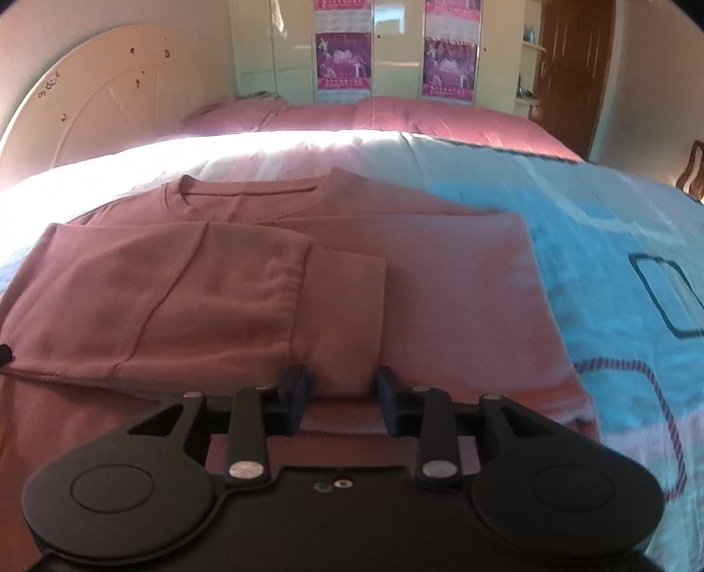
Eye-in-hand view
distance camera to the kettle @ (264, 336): No kettle in view
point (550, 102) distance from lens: 2.022 m
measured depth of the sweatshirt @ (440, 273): 0.206 m
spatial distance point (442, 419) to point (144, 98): 1.603 m
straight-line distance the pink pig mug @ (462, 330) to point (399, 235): Not in frame
